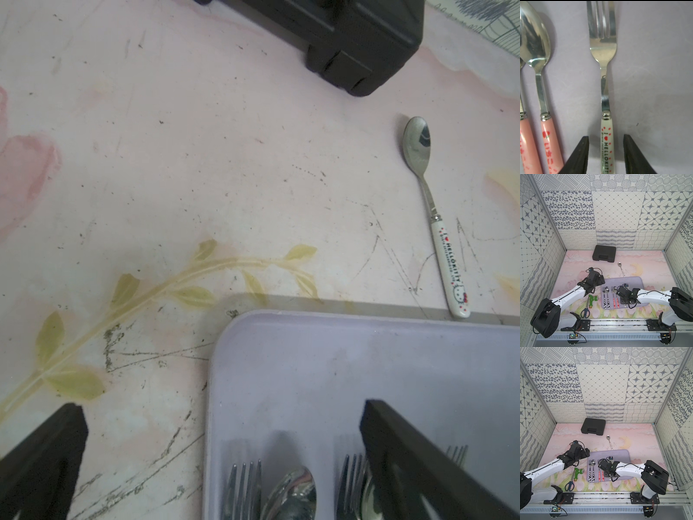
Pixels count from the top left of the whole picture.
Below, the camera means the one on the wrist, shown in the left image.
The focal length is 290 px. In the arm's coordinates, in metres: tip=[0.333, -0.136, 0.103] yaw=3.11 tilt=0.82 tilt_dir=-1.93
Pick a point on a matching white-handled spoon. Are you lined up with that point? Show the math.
Matching white-handled spoon: at (442, 233)
Spot straight below the gripper: (177, 387)
Error right in the picture ≈ 0.233 m
Error up in the picture ≈ 0.112 m
Picture right, in the arm's axes = (cos(yaw), sin(yaw)) = (cos(3.11), sin(3.11)) = (-1.000, 0.032)
Picture up, in the arm's axes = (-sin(yaw), cos(yaw)) = (-0.032, -1.000)
Move = error right * picture right + error up * picture up = 0.233 * (-1.000, 0.032) + 0.112 * (-0.032, -1.000) = (-0.237, -0.105) m
New position = tip + move = (0.333, -0.136) + (-0.237, -0.105) = (0.096, -0.241) m
Distance to move = sqrt((-0.237)^2 + (-0.105)^2) = 0.259 m
Lined up (within 0.02 m)? 0.259 >= 0.02, so no
